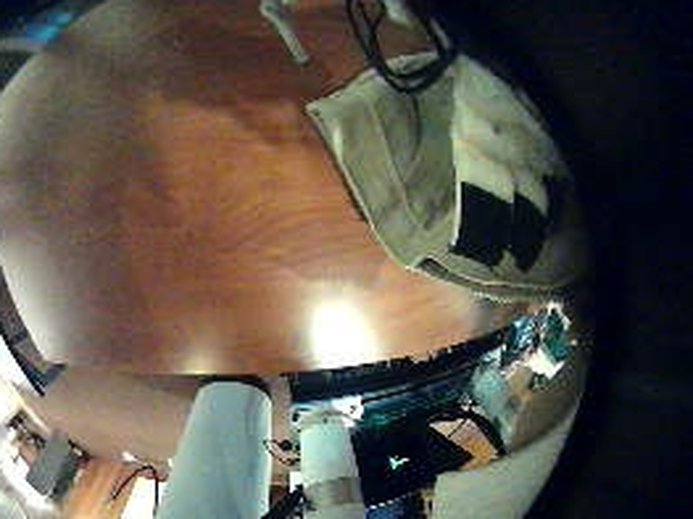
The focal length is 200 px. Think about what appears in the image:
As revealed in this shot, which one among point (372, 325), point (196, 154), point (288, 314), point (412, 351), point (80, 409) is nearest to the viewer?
point (196, 154)

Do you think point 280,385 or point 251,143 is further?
point 280,385

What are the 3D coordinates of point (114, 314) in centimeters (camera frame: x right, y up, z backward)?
(-22.5, -4.8, -9.7)

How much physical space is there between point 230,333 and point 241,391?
97.8 cm

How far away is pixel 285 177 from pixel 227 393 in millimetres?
1086

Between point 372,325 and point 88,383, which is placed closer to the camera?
point 372,325

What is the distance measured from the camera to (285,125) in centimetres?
13.5

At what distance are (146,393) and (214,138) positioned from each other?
177.8 cm

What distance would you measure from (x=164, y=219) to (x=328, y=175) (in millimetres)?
134

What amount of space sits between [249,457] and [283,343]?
0.86m

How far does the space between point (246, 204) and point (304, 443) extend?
0.37m

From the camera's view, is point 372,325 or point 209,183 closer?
point 209,183

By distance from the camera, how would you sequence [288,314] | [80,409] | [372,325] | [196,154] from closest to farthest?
[196,154] < [288,314] < [372,325] < [80,409]

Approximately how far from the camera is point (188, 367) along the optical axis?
142mm

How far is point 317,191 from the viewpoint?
155mm

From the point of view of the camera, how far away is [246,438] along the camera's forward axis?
576 mm

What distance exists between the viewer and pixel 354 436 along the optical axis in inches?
14.01

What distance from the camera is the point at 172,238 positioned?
11.6 centimetres

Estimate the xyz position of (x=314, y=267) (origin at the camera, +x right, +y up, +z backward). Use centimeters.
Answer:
(-2.6, -0.6, -16.8)

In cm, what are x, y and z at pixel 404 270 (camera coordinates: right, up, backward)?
(5.5, -0.9, -20.1)

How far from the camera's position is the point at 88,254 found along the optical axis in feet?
0.25

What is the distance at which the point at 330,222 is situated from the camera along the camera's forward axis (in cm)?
16.4

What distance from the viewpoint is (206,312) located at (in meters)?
0.14
